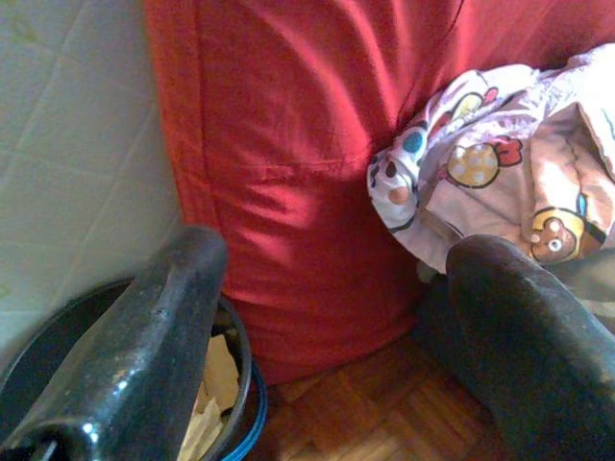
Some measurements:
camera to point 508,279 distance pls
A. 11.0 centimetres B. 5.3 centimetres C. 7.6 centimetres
C
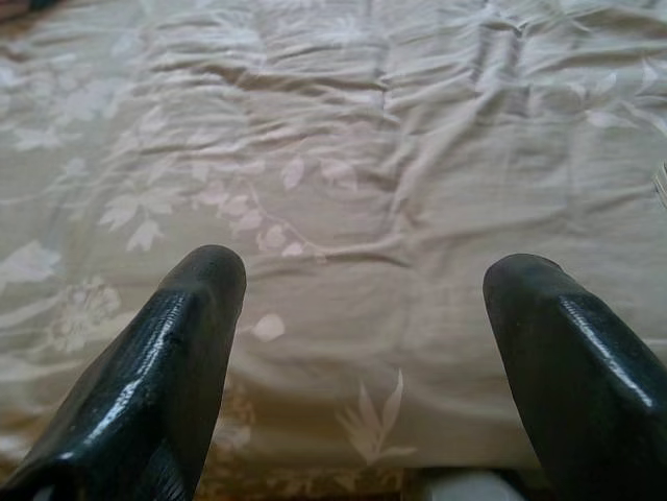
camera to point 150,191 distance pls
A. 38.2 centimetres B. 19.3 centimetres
A
